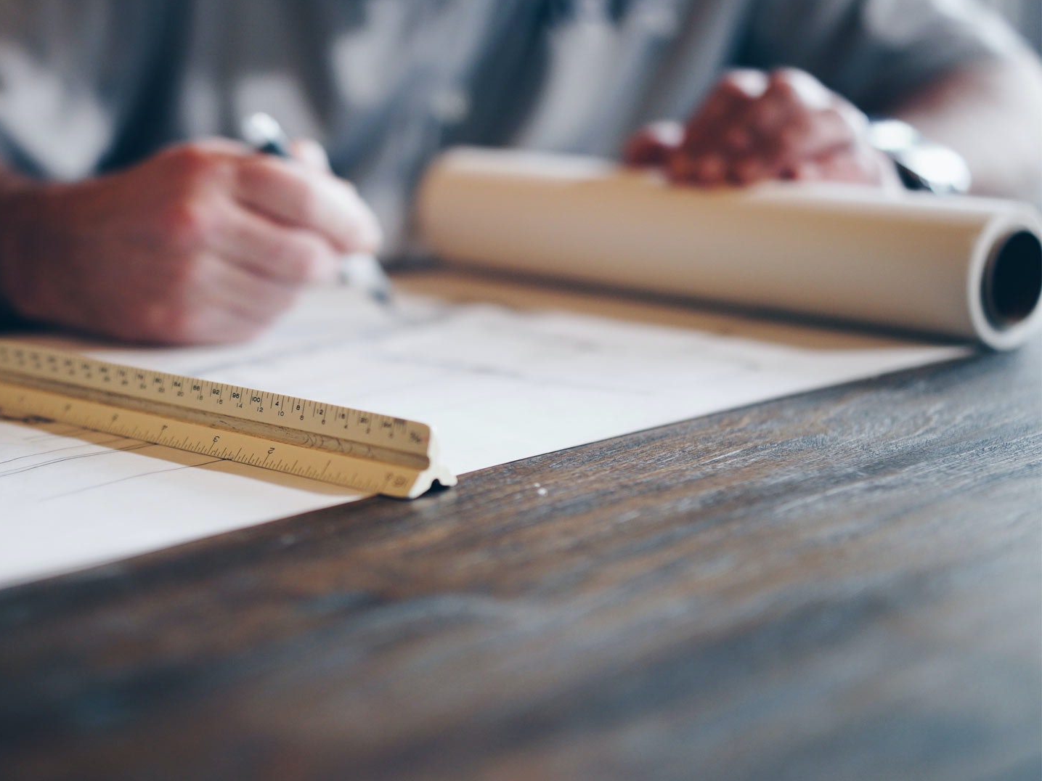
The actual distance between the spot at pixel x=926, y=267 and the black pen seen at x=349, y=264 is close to two hundred twenty-three millimetres.
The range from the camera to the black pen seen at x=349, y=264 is six hundred twenty-five millimetres.
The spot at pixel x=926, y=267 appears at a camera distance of five hundred thirty-six millimetres.
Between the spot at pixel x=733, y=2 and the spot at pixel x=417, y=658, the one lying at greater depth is the spot at pixel x=733, y=2.
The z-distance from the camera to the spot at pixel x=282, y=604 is three hundred forty-three millimetres.
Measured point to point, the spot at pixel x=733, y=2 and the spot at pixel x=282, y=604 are six hundred fourteen millimetres apart.
